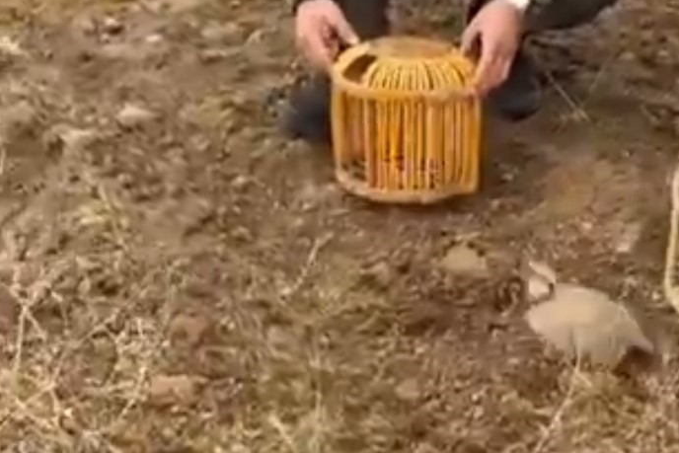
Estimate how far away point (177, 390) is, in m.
2.488
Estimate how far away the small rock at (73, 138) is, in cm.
309.2
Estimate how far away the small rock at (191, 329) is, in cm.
261.7
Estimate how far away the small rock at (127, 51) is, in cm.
341.1
